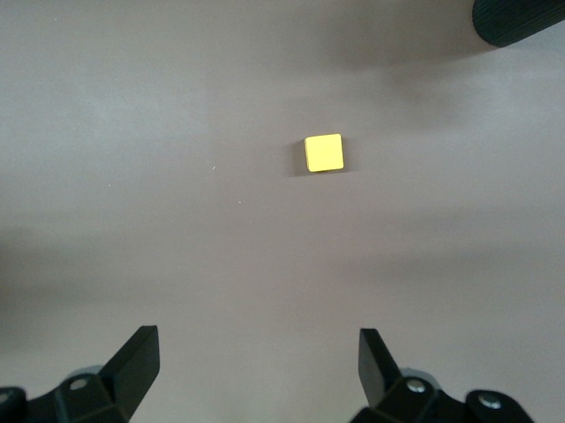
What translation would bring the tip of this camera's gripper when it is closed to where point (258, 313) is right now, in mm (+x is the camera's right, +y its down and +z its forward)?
(-35, 115, 428)

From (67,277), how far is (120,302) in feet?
0.33

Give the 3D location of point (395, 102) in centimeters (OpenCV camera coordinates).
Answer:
(16.8, -16.8, 51.9)

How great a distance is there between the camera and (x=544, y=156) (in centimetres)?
52.9

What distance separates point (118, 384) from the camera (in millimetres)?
115

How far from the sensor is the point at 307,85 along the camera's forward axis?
0.52 m

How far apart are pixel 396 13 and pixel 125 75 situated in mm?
416

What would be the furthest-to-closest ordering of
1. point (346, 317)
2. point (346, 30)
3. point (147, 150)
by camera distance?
point (346, 317)
point (147, 150)
point (346, 30)

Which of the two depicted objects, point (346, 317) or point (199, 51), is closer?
point (199, 51)

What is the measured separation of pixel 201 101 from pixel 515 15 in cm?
42.6

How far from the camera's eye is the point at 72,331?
607mm

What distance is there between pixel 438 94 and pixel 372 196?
182 mm

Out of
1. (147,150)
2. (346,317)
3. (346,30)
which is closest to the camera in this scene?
(346,30)

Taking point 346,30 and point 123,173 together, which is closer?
point 346,30

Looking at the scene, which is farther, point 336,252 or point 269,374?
point 269,374

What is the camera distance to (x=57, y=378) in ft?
2.05

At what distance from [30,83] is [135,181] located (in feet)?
0.71

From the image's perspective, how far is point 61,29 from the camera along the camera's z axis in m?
0.51

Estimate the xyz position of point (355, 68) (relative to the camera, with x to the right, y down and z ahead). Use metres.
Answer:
(0.106, -0.218, 0.511)

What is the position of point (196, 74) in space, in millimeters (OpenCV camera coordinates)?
(-134, -211, 518)

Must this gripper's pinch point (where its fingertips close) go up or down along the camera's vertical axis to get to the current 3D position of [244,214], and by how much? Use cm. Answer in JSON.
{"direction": "up", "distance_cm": 5.7}

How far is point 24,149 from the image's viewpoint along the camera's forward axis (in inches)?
21.46

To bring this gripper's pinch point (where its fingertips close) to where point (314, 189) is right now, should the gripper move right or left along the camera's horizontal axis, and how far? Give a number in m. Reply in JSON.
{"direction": "right", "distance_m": 0.059}

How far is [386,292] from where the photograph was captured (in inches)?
22.77

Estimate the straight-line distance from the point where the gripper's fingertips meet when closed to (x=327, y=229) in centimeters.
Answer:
40.6

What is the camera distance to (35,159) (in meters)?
0.55

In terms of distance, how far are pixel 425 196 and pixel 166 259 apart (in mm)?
440
